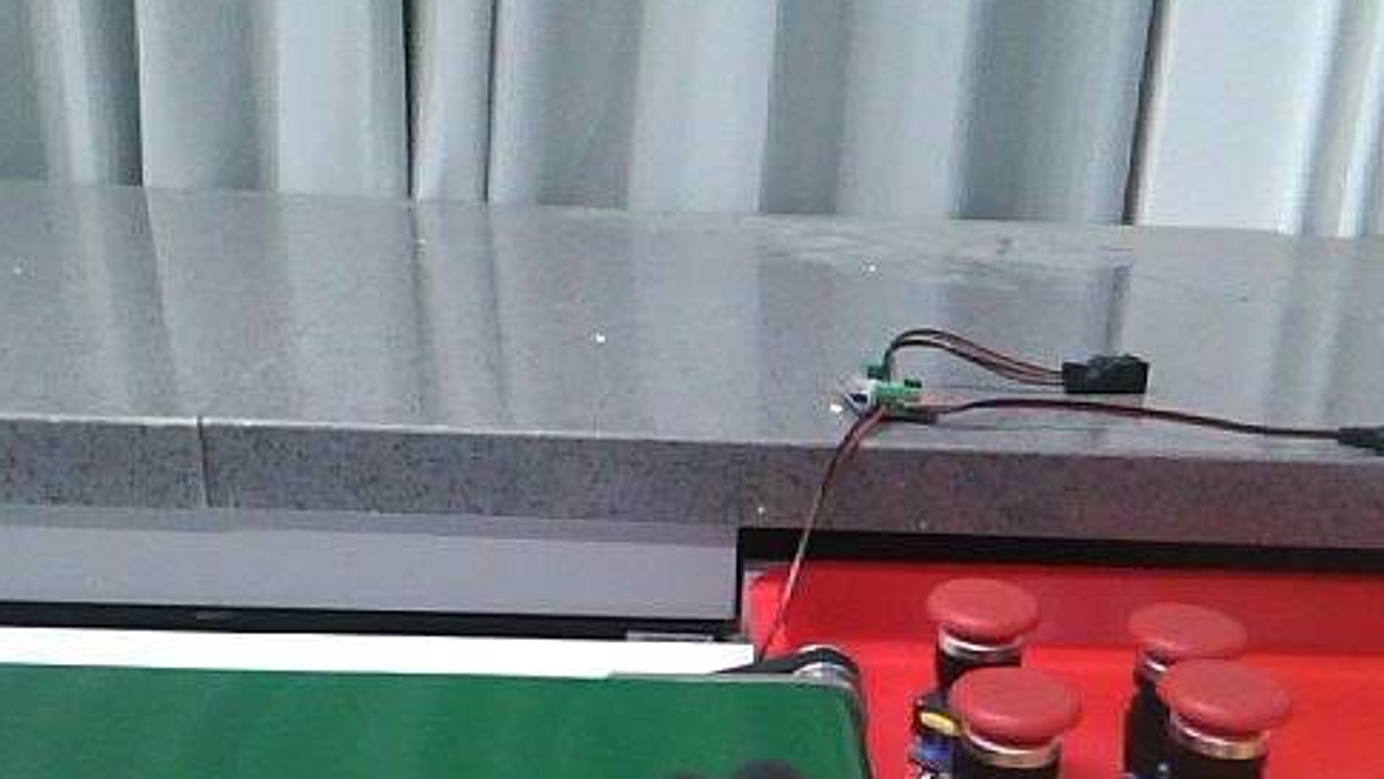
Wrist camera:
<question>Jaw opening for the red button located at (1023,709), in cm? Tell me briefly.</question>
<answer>Roughly 3.7 centimeters.</answer>
